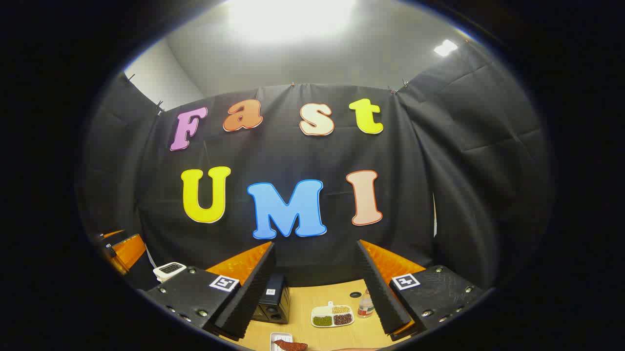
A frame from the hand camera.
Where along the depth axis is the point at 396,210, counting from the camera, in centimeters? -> I'd say 68.3 cm.
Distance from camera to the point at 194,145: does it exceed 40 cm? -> yes
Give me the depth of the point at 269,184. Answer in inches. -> Somewhere near 26.4 in.
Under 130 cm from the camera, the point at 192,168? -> yes
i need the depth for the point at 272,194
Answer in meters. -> Its depth is about 0.664 m.
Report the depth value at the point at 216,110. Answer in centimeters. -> The depth is 70.4 cm.
